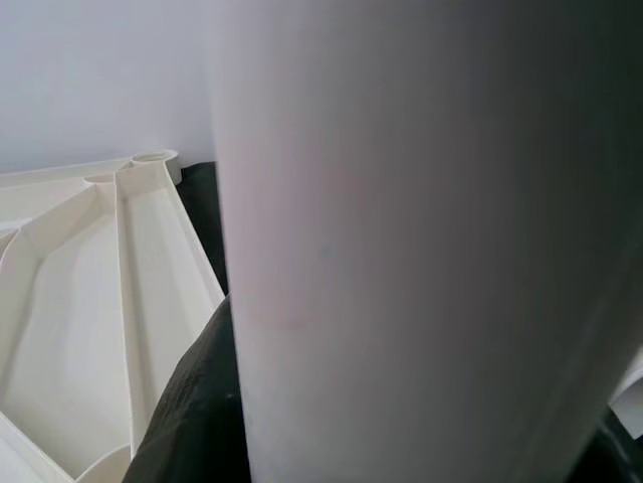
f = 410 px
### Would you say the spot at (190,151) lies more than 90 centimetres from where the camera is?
No

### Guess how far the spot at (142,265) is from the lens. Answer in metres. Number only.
0.281

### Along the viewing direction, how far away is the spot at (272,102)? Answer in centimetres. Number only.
9.4

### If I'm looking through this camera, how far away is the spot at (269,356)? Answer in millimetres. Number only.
68

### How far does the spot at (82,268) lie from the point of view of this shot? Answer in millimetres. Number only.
278

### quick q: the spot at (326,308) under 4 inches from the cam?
Yes

